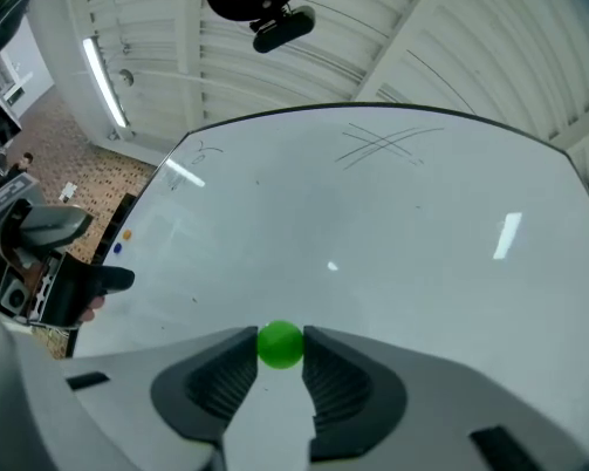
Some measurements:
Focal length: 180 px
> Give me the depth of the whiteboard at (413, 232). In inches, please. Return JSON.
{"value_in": 7.5}
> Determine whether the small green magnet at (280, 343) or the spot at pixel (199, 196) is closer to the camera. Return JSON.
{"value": "small green magnet at (280, 343)"}
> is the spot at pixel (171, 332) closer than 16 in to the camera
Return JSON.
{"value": true}
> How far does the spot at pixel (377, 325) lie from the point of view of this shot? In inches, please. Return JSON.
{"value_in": 6.2}
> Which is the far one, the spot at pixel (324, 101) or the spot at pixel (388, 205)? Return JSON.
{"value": "spot at pixel (324, 101)"}
